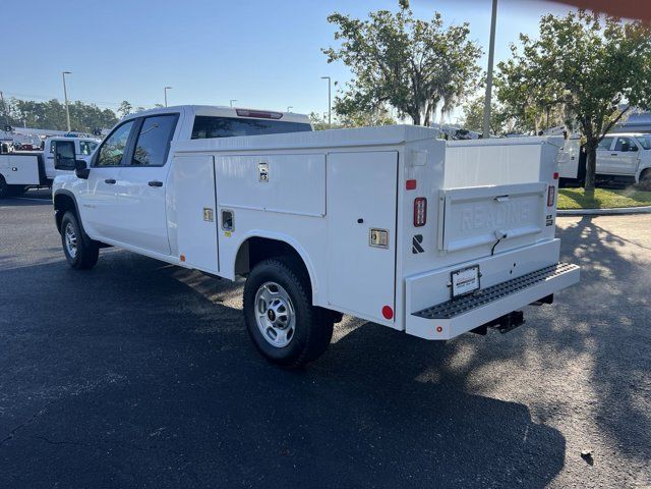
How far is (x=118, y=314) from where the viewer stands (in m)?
5.73

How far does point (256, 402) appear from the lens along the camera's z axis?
3.70 metres

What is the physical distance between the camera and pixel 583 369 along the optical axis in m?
4.20

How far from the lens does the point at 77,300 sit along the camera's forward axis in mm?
6246

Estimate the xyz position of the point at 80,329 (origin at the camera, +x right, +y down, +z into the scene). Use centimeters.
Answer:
(-248, 86, 523)

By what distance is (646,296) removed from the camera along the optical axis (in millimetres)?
6125

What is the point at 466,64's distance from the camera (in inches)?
821

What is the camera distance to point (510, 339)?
16.0 feet

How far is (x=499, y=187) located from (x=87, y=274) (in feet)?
19.9

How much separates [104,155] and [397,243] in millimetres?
4946

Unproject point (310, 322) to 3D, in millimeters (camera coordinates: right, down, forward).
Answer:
(-111, 584, 3867)

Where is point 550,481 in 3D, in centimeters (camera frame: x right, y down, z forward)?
(123, 129, 282)

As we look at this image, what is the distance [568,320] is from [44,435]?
4.82m

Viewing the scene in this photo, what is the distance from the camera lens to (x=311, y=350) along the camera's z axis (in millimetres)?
3969

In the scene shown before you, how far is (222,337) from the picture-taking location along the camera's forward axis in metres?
5.01

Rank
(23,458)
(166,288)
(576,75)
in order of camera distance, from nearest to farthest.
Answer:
(23,458)
(166,288)
(576,75)

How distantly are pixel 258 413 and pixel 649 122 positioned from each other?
185 feet

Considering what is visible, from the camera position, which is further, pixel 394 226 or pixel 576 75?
pixel 576 75

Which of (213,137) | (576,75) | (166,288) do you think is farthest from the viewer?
(576,75)

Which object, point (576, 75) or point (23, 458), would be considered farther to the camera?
point (576, 75)

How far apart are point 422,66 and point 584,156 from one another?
701 cm

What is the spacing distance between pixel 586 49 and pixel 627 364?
13.0m

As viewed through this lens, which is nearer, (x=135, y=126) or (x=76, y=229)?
(x=135, y=126)
